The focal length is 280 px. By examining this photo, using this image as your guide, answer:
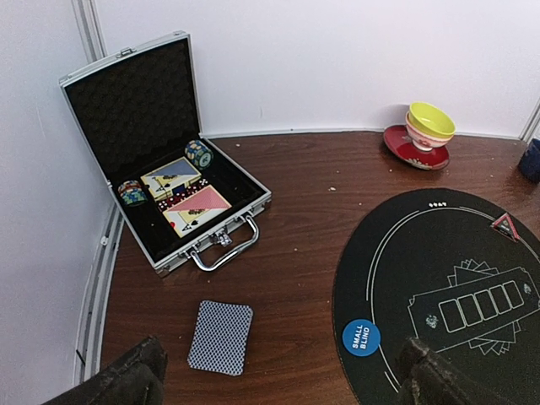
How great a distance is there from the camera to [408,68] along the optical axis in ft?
1.717

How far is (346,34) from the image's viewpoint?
465mm

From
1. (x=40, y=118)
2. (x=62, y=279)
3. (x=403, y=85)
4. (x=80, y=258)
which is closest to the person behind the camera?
(x=40, y=118)

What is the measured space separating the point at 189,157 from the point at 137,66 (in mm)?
192

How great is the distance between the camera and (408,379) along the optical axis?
0.262ft

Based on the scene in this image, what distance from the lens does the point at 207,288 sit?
36.2 centimetres

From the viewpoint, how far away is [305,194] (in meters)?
0.476

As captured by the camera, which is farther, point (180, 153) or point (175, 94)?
point (180, 153)

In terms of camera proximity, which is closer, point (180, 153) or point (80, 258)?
point (80, 258)

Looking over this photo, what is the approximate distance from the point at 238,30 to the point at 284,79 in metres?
0.138

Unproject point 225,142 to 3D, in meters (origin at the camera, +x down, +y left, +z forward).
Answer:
(-0.143, 0.107, 0.571)

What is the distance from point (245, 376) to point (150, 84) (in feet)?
1.422

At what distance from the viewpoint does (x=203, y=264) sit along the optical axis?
0.386 m

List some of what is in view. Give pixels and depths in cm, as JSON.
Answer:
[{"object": "blue-backed card deck", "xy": [220, 337], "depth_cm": 30.4}, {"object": "blue small blind disc", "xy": [361, 337], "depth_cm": 31.3}, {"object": "open metal case", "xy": [238, 221], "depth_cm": 41.0}]

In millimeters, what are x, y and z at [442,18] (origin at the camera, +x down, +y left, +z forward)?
(-406, -349, 432)

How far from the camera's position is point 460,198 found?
0.475 m

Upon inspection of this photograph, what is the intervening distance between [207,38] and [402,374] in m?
0.553

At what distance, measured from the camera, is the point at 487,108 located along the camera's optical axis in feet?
1.981
